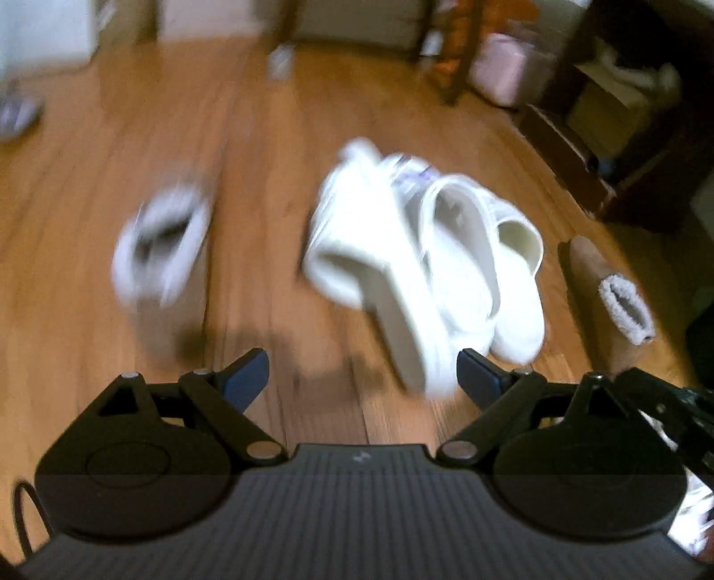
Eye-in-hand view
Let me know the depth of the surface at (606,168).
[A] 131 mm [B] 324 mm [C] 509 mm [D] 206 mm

C

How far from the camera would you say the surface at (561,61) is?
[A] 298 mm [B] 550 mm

B

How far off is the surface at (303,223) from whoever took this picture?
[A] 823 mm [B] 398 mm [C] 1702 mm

B

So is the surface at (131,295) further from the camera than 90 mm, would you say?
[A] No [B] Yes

B

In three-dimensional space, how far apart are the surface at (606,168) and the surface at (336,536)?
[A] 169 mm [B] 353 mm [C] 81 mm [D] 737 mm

D

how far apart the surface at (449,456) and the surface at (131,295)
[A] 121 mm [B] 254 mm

B

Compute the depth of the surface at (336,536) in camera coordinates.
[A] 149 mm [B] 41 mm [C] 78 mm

B

